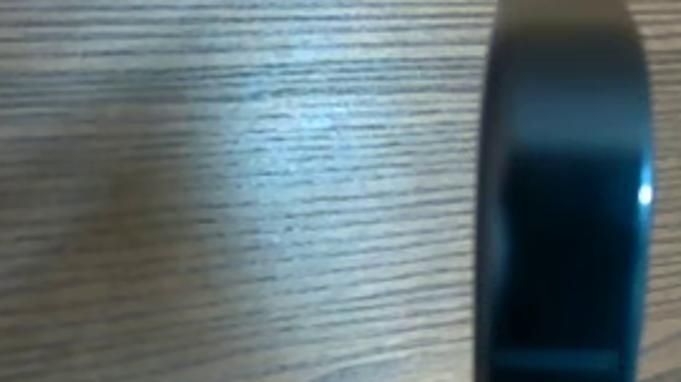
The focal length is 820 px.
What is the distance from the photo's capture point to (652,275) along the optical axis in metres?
0.28

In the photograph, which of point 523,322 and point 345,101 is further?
point 345,101

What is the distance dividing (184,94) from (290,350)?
8.0cm

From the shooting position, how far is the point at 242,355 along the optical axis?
245 mm

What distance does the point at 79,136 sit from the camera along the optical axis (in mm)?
234

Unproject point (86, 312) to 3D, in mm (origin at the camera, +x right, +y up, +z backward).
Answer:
(-66, -33, -235)

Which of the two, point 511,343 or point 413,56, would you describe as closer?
point 511,343

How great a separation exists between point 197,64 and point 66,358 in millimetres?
87

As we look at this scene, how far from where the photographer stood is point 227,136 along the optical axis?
244mm

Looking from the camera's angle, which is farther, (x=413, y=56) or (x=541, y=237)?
(x=413, y=56)

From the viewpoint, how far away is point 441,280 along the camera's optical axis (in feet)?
0.85

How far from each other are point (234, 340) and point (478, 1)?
0.13 meters

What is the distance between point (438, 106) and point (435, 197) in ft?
0.09

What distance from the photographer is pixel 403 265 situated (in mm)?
257

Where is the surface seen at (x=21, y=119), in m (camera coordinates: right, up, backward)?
(-0.080, 0.018, -0.231)

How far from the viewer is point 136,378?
23.8 cm

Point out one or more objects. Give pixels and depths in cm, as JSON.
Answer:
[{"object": "phone", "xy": [566, 214], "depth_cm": 4.8}]

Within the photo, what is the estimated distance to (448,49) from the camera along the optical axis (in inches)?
10.28
